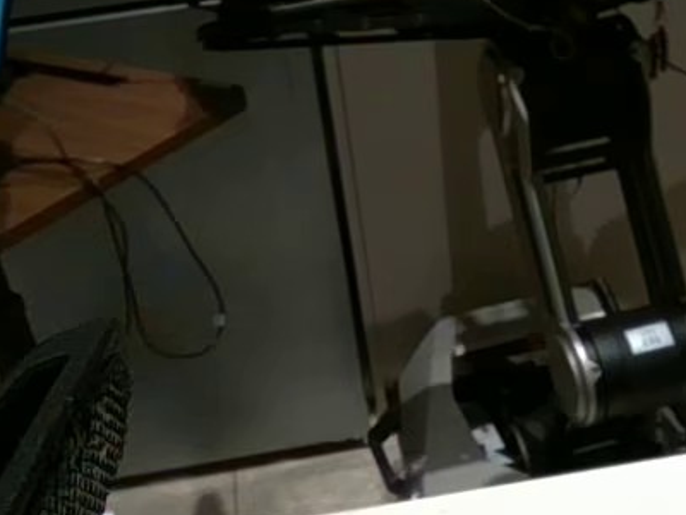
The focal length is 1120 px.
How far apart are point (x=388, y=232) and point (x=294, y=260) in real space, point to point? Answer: 0.17 m
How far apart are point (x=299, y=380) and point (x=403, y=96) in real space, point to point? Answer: 0.56 m
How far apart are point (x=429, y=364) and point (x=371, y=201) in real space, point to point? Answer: 0.35 m
